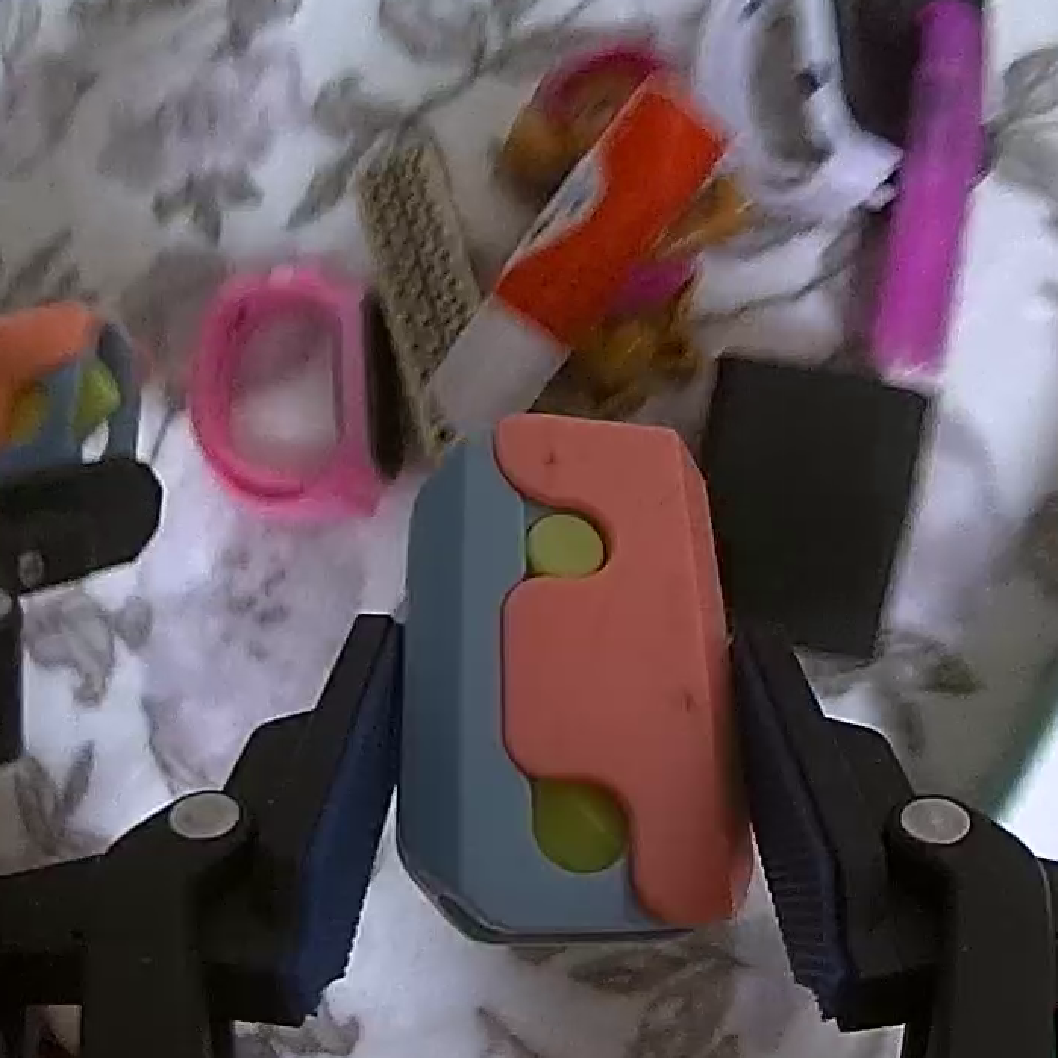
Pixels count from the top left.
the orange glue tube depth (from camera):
165 mm
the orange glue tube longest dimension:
75 mm
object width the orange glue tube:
20 mm
